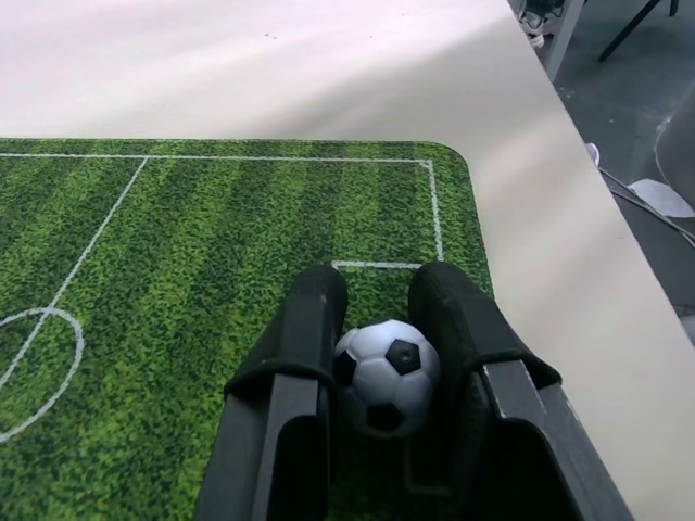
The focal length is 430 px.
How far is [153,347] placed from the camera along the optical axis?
0.101 metres

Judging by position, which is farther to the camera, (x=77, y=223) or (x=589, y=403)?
(x=77, y=223)

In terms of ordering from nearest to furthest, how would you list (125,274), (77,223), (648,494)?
(648,494)
(125,274)
(77,223)

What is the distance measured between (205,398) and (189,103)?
0.160 metres

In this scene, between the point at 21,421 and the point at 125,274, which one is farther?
the point at 125,274

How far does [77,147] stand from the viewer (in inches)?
6.93

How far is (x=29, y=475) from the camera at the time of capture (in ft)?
0.273

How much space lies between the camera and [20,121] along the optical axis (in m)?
0.203

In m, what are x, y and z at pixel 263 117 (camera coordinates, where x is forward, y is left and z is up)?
(0.187, 0.037, 0.063)

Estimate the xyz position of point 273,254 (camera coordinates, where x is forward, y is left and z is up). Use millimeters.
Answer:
(125, 22, 2)

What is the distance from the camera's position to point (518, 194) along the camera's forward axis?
14.1 cm

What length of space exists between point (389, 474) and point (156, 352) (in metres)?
0.059

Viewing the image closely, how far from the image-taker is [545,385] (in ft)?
0.208

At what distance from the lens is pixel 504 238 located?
12.8 cm

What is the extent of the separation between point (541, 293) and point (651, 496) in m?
0.050

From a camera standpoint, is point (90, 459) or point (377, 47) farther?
point (377, 47)

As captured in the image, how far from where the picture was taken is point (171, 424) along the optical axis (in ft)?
0.289

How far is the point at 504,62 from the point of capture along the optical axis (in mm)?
215

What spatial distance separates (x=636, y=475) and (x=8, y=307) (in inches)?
6.07

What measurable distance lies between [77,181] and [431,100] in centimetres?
14.8

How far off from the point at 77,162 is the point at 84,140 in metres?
0.018

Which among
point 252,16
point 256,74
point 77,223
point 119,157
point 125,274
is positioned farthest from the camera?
point 252,16

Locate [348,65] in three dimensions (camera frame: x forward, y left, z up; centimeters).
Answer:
(22.3, 0.0, 10.3)
